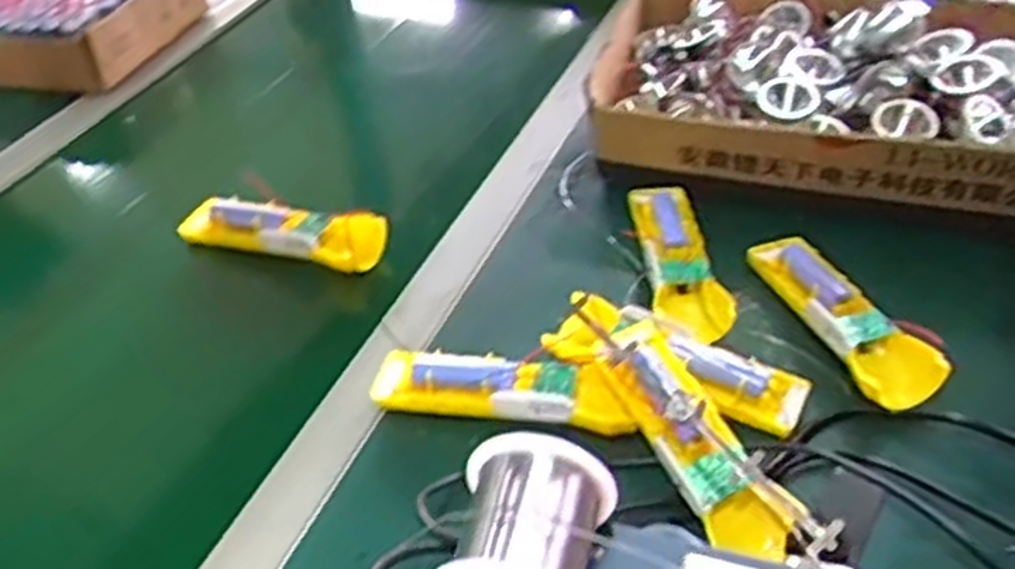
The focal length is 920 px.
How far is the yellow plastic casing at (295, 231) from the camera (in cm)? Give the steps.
Opposite edges: (178, 225), (386, 247)
Physical size ~ 16.7 cm
Size in pixels = sqrt((386 - 178)**2 + (247 - 225)**2) = 209 px
Depth = focal length * physical size / size in pixels = 920 * 16.7 / 209 = 73.5 cm
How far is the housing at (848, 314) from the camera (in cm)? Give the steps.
Opposite edges: (749, 248), (932, 397)
Physical size ~ 15.9 cm
Size in pixels = sqrt((932 - 749)**2 + (397 - 248)**2) = 236 px
Depth = focal length * physical size / size in pixels = 920 * 15.9 / 236 = 62.0 cm
